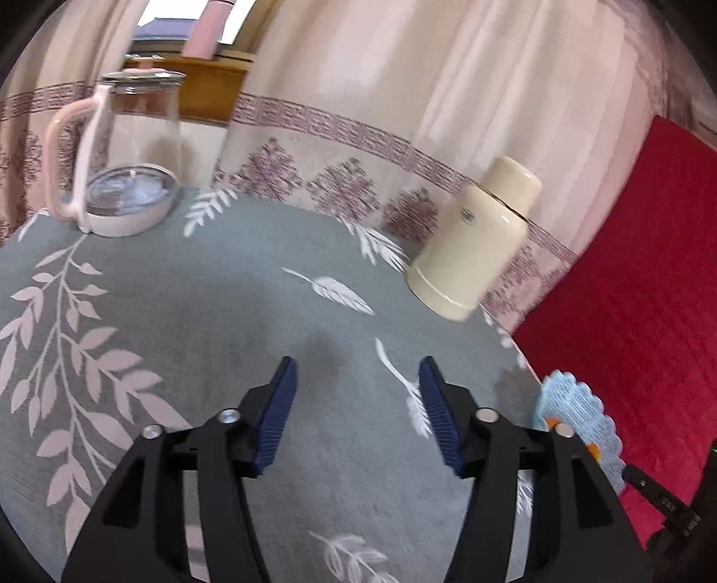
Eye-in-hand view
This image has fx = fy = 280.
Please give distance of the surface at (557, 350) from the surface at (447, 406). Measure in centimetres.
114.8cm
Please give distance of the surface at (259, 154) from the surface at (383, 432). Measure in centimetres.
44.5cm
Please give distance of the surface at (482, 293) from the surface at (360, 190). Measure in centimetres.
29.4cm
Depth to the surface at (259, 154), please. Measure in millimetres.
406mm
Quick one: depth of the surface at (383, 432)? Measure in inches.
8.0in
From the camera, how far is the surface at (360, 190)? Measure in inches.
19.9in
